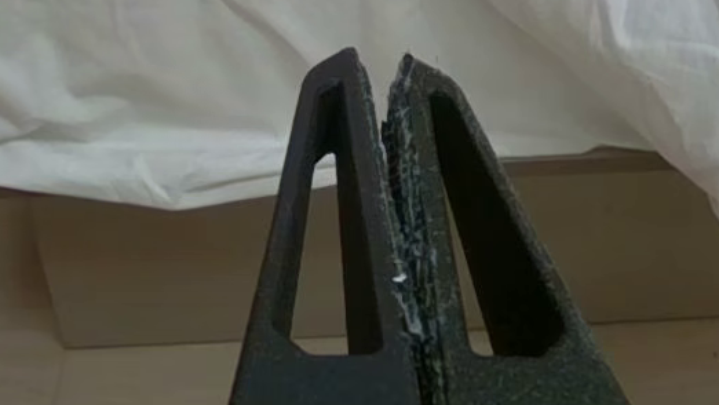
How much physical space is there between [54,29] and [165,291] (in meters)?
0.336

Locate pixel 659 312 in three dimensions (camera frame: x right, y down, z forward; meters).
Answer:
(0.325, 0.119, 1.006)

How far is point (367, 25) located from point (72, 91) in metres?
0.241

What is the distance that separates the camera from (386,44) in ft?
2.235

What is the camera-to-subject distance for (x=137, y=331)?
3.129 ft

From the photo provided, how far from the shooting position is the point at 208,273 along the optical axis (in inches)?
35.53

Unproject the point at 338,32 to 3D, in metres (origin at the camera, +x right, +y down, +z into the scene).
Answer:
(-0.019, -0.130, 0.672)

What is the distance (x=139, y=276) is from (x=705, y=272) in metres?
0.591

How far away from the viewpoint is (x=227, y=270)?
90.2 centimetres

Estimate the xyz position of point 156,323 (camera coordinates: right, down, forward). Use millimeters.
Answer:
(-219, 127, 946)

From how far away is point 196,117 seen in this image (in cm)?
71.4

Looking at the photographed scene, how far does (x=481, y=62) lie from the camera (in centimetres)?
69.2

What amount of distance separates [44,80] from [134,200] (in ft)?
0.388

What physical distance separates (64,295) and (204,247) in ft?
0.534

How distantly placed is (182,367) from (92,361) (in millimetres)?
97

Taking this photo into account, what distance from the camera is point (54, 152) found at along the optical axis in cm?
71.0

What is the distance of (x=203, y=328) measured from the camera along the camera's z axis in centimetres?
95.9

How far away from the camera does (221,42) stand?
676mm

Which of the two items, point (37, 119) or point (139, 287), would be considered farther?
point (139, 287)
